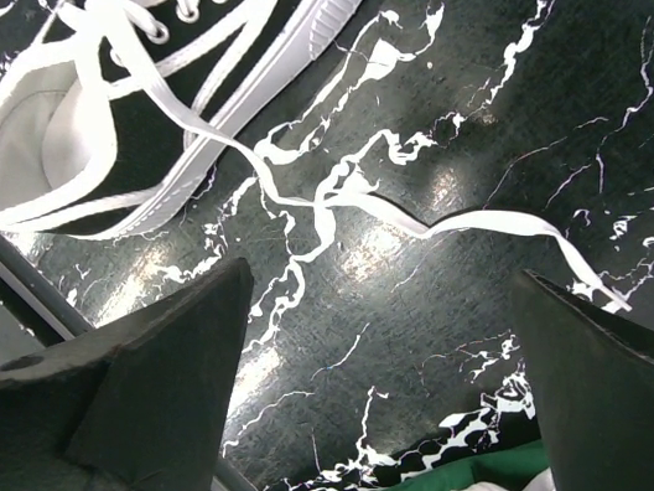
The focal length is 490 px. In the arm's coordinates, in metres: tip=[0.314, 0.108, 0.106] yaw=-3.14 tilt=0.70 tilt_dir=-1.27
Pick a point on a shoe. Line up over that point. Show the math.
Shoe: at (209, 6)
Spot straight below the gripper: (424, 216)
Offset right in the picture ≈ -0.078 m
Offset up in the picture ≈ 0.092 m
Picture right, in the arm's axes = (cos(yaw), sin(yaw)) = (cos(-3.14), sin(-3.14)) = (-1.000, -0.002)
Picture up, in the arm's axes = (-sin(yaw), cos(yaw)) = (0.002, -1.000)
Move = offset right × picture right + offset up × picture up = -0.078 × (-1.000, -0.002) + 0.092 × (0.002, -1.000) = (0.078, -0.092) m
Goal = tip + move = (0.314, 0.108) + (0.078, -0.092) = (0.392, 0.016) m
Length of the move = √(0.078² + (-0.092)²) = 0.121 m
Lined up before the move (within 0.02 m)? 0.121 ≥ 0.02, so no
